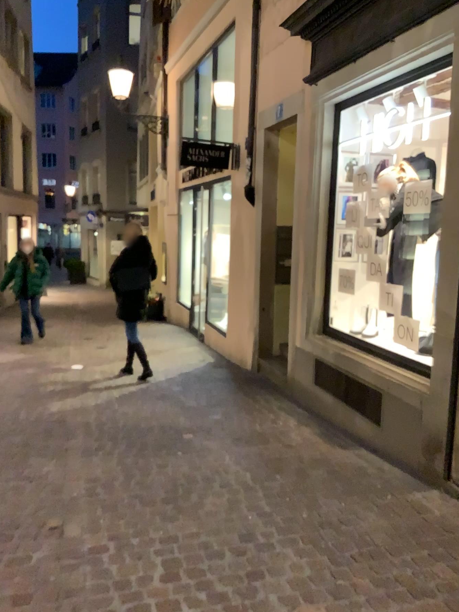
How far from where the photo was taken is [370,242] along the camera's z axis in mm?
4486

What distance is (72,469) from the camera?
3523mm

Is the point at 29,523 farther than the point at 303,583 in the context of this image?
Yes

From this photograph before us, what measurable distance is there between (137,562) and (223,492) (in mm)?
802

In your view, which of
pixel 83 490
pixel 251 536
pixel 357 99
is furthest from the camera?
pixel 357 99

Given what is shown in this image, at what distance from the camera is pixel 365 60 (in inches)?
152

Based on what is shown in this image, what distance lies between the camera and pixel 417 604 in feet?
7.08

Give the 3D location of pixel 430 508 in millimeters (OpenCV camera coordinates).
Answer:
(1075, 1085, 2969)

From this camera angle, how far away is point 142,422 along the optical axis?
4.50 m

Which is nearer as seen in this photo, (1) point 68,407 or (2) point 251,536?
(2) point 251,536

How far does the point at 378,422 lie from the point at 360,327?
1062mm

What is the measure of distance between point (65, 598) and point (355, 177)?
356 centimetres

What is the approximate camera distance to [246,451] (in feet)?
12.7

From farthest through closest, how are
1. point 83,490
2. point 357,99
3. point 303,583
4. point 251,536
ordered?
point 357,99 → point 83,490 → point 251,536 → point 303,583

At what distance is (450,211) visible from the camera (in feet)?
10.0

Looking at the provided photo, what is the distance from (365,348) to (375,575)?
227 cm

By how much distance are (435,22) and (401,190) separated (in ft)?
3.95

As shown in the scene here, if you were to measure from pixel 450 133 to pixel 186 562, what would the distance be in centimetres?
257

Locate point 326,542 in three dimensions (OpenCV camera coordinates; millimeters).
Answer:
(461, 1121, 2630)

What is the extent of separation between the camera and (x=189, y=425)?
4437 mm

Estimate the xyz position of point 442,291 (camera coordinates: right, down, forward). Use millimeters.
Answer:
(1222, -85, 3167)

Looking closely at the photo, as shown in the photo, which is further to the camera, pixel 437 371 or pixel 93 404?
pixel 93 404

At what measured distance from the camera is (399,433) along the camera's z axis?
3.62 m
